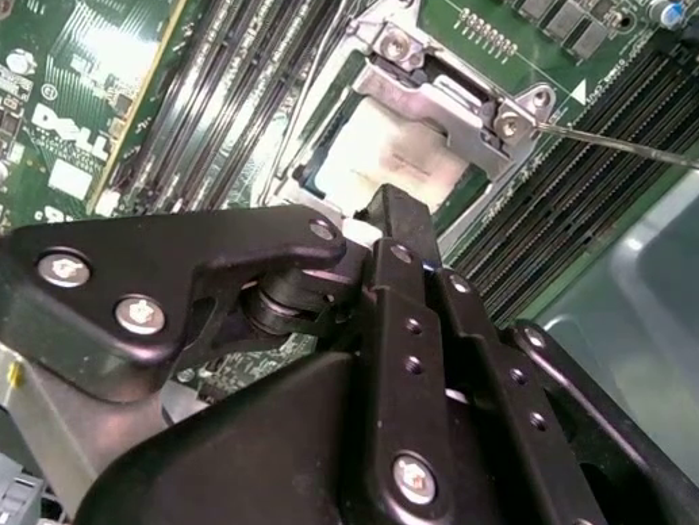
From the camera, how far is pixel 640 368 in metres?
0.175

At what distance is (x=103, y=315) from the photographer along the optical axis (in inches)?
2.75

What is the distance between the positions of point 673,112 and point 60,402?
0.634 feet

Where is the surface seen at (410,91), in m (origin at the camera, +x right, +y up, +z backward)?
(0.020, 0.055, -0.170)

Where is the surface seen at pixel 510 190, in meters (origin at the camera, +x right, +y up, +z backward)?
(0.059, 0.027, -0.195)

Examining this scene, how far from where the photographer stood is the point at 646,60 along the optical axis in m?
0.166

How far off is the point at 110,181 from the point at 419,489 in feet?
0.467

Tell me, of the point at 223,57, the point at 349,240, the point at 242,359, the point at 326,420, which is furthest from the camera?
the point at 242,359

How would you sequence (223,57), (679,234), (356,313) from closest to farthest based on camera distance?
(356,313) → (223,57) → (679,234)

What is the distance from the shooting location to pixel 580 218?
7.85 inches

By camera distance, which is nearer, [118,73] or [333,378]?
[333,378]

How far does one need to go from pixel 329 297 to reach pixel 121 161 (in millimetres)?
89

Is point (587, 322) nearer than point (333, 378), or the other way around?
point (333, 378)

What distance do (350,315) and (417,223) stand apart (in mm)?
43

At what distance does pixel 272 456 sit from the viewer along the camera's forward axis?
6.8cm

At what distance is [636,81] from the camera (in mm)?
170

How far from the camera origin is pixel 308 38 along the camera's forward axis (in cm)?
16.7

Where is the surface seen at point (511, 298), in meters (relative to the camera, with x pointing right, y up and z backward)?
(0.067, -0.015, -0.219)

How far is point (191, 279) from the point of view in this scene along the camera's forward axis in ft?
0.277

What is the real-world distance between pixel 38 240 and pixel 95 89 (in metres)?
0.123

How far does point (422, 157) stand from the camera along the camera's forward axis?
18.1 centimetres

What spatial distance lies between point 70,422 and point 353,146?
0.131 m
